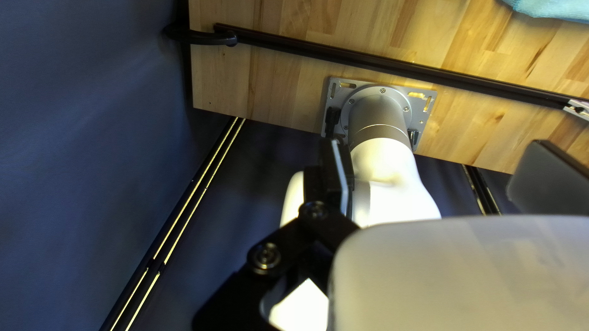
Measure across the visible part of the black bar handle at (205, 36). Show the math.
Real span ≈ 11.9 cm
Endpoints: (163, 30), (237, 41)
Apparent span = sqrt((237 - 163)^2 + (41 - 30)^2) = 75 px
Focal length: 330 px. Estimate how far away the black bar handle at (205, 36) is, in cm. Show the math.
Distance = focal length * real span / apparent span = 330 * 11.9 / 75 = 52.4 cm
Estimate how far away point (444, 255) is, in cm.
7.0
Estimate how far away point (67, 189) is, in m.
0.39
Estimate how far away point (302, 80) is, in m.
0.57
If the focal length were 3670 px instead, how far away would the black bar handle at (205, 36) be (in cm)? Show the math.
Distance = focal length * real span / apparent span = 3670 * 11.9 / 75 = 582.3 cm
